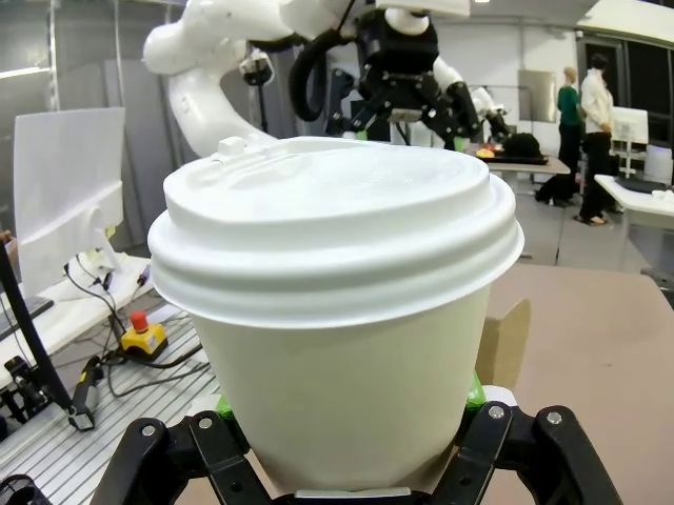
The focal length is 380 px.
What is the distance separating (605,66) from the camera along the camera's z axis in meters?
2.804

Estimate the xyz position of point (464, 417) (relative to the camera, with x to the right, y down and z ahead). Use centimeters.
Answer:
(3.7, 4.6, 10.2)

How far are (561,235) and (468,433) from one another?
361.1 cm

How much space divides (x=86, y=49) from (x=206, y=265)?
4034mm

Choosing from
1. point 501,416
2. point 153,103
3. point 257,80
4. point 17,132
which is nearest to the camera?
point 501,416

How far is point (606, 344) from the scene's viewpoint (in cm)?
43.6

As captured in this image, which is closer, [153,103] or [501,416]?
[501,416]

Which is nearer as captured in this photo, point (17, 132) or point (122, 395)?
point (17, 132)

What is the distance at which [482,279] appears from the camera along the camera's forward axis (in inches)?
2.55

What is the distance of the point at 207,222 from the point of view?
2.50 inches

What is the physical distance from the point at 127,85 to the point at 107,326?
343.5 cm

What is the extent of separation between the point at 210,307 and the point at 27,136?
0.779m

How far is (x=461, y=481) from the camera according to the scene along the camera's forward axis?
7.7 cm

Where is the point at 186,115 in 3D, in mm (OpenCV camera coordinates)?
(-289, -281, 666)

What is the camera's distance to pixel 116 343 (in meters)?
0.826

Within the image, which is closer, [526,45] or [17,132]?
[17,132]

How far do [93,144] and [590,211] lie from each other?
4.175 metres

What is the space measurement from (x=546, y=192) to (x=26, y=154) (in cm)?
475.5

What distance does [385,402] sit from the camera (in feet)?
0.241

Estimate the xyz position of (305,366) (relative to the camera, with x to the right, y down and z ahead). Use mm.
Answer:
(-6, 19, 67)

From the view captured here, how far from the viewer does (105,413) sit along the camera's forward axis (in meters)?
0.606

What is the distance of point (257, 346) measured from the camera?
0.067 meters

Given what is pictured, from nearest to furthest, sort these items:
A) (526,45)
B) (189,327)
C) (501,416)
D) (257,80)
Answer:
(501,416) < (189,327) < (257,80) < (526,45)
